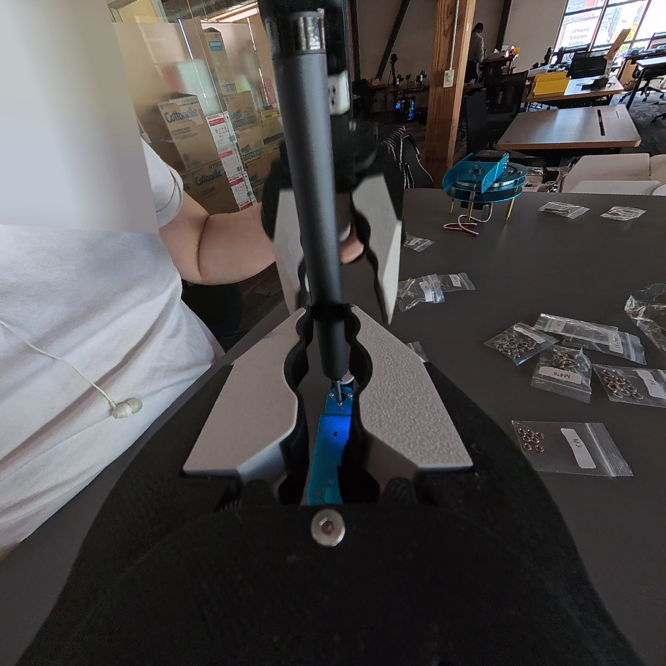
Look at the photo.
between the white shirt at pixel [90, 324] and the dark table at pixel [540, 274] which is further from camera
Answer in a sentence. Comparing how far the white shirt at pixel [90, 324] and the dark table at pixel [540, 274] are from the camera, the farther is the dark table.
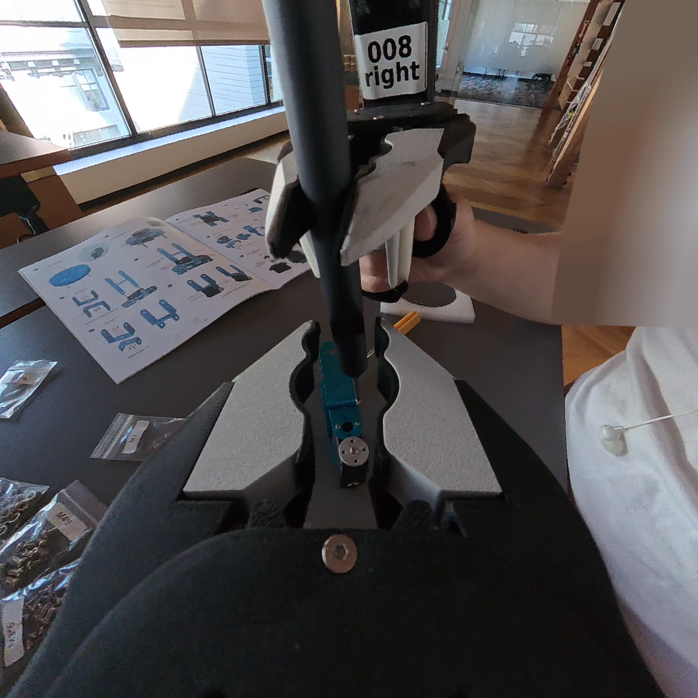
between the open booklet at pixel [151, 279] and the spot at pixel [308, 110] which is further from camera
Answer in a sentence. Comparing how far the open booklet at pixel [151, 279] and the spot at pixel [308, 110] are from the camera, the farther is the open booklet at pixel [151, 279].
